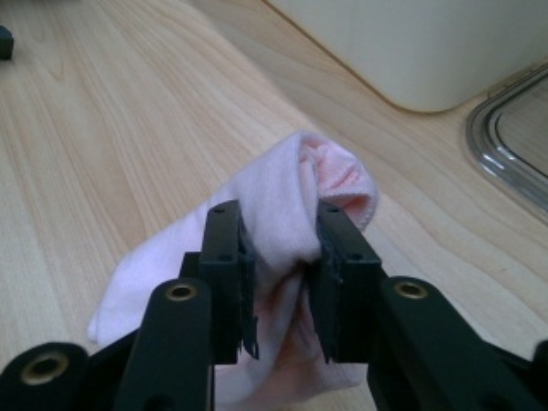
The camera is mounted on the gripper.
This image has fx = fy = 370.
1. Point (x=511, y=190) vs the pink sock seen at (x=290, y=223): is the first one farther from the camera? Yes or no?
yes
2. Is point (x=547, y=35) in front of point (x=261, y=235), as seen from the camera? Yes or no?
no
